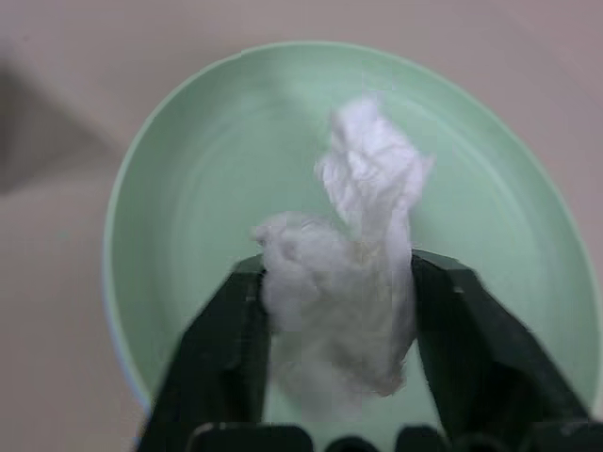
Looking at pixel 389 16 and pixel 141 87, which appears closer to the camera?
pixel 141 87

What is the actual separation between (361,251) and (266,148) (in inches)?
3.69

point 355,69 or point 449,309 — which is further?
point 355,69

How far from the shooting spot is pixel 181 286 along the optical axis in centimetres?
13.2

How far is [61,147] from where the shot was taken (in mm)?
143

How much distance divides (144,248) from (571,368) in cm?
18.1

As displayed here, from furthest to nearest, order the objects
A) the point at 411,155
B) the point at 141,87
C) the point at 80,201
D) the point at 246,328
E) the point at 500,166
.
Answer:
the point at 500,166 > the point at 141,87 > the point at 80,201 > the point at 411,155 > the point at 246,328

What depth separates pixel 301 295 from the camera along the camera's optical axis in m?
0.086

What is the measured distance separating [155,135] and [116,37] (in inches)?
2.98

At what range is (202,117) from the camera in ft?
0.505

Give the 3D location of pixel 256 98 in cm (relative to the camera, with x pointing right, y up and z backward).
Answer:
(-1.8, 6.0, -17.2)

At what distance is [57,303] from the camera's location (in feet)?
0.394

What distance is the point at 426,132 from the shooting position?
200mm

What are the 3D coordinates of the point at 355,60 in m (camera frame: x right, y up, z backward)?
(0.030, 0.084, -0.187)

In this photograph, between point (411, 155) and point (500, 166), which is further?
point (500, 166)

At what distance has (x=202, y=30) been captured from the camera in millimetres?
192

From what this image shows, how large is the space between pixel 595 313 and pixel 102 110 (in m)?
0.238

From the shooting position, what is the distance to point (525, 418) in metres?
0.067

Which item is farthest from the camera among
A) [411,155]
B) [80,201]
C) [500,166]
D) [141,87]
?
[500,166]

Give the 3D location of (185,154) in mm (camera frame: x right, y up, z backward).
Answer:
(-45, 29, -148)

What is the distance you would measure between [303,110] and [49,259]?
0.125 m

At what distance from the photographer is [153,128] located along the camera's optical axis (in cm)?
13.5

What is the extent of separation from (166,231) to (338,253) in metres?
0.074
